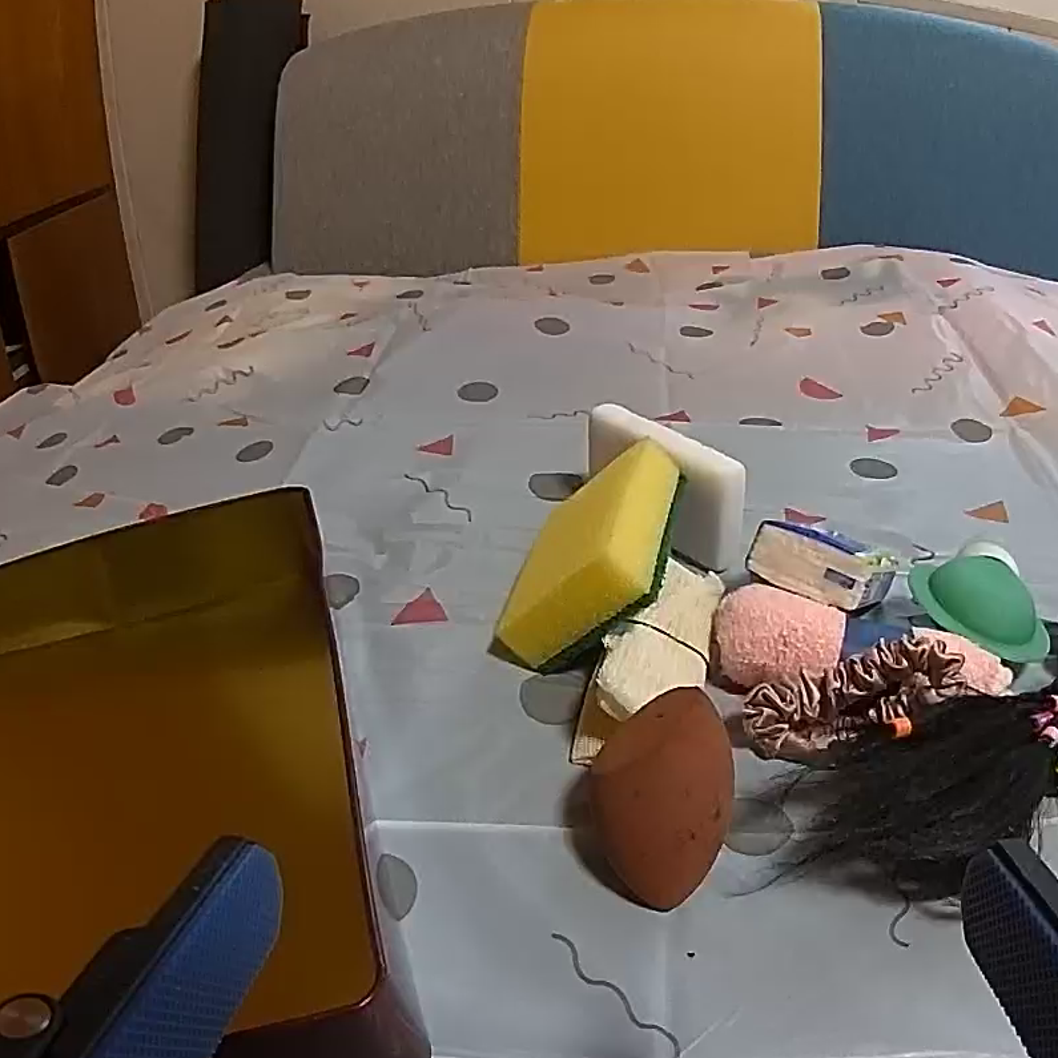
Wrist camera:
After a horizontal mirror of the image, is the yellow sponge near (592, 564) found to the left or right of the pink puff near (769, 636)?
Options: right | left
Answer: right
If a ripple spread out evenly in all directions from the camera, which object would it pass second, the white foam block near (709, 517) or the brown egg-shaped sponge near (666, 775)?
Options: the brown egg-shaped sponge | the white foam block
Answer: the white foam block
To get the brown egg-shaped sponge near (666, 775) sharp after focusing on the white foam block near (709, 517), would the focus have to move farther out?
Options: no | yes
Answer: no
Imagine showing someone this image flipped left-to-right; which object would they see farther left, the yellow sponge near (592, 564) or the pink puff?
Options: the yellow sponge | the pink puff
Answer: the pink puff
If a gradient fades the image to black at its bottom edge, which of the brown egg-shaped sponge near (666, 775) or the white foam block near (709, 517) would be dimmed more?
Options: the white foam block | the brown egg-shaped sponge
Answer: the brown egg-shaped sponge
